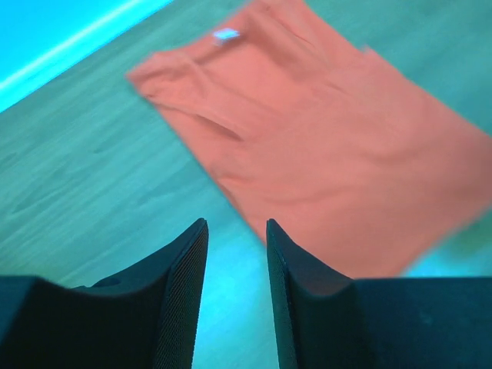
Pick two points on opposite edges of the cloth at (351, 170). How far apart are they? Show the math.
Actual span: about 37.7 cm
Opposite edges: (184, 47), (442, 237)
Apparent span = sqrt((442 - 184)^2 + (237 - 47)^2) = 320 px
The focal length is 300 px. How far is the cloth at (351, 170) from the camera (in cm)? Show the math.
Distance from the camera = focal length * actual span / apparent span = 300 * 37.7 / 320 = 35.3 cm
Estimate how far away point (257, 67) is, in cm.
37.1
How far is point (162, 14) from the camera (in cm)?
42.1
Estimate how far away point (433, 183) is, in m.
0.310
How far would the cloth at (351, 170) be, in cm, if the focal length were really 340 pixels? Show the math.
Distance from the camera = focal length * actual span / apparent span = 340 * 37.7 / 320 = 40.1 cm
